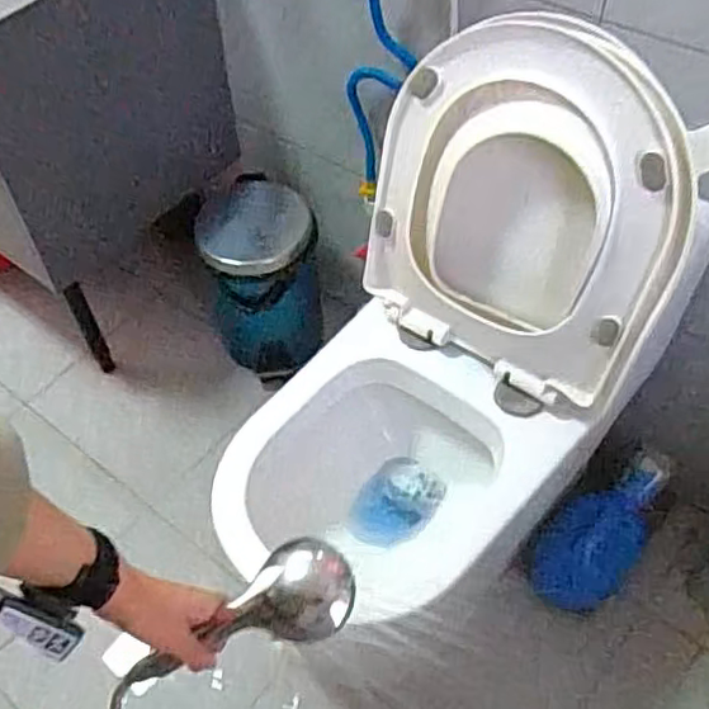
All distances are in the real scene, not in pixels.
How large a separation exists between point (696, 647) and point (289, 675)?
2.143ft

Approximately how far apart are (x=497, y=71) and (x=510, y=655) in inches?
34.95

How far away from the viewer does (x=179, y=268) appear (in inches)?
64.61

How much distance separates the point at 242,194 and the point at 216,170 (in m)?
0.115

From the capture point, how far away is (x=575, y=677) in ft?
4.063

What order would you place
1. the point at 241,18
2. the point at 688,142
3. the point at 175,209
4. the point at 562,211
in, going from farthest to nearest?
the point at 175,209
the point at 241,18
the point at 562,211
the point at 688,142

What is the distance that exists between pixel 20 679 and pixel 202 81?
111.3 cm

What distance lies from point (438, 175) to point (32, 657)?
101.2cm

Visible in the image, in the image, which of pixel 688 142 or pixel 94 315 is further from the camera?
pixel 94 315

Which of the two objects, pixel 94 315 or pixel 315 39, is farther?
pixel 94 315

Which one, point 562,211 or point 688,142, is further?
point 562,211

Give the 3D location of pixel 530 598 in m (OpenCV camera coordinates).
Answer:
(0.289, 0.404, 1.292)

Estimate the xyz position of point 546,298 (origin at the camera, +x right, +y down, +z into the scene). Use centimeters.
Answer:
(23.3, -6.7, 98.9)

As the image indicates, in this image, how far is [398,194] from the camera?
3.421ft

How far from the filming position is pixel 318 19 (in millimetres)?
1275

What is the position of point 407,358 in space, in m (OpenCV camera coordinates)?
(0.075, 0.007, 1.146)

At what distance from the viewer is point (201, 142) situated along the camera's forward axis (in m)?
1.548

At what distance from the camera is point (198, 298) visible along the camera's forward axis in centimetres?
165.6

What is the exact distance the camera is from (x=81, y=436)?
161.5 cm

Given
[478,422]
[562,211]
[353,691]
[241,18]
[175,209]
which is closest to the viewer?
[562,211]

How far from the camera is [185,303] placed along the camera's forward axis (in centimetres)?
166.4

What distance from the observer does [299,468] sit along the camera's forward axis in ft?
3.740
